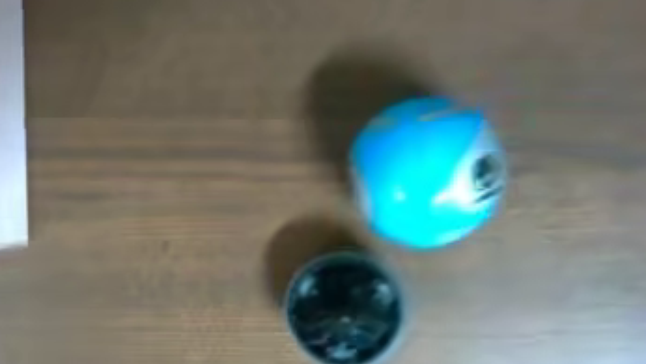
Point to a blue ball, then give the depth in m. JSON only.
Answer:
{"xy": [428, 170], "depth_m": 0.232}

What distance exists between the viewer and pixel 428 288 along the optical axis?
0.948 ft

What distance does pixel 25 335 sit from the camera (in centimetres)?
28.6

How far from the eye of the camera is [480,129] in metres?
0.240

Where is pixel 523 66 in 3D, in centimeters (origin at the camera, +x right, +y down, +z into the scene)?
(8.8, -5.1, 29.1)

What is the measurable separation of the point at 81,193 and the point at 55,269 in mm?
41

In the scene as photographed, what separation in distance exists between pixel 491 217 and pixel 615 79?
8.0 centimetres

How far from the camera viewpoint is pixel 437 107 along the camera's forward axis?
0.794 ft

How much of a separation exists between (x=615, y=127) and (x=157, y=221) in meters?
0.212

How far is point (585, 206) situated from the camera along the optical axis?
0.290 meters

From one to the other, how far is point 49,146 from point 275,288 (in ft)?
0.435

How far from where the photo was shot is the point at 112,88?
28.9cm

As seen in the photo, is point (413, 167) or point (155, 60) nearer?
point (413, 167)

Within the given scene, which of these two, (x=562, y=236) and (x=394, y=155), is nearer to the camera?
(x=394, y=155)

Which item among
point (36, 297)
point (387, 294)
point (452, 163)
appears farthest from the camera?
point (36, 297)

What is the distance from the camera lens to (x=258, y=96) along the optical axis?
11.39 inches

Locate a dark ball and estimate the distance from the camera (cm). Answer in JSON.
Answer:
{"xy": [344, 308], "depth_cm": 26.1}

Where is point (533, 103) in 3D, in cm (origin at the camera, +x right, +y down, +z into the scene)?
(9.2, -3.4, 29.1)

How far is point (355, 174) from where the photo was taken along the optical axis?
0.813ft
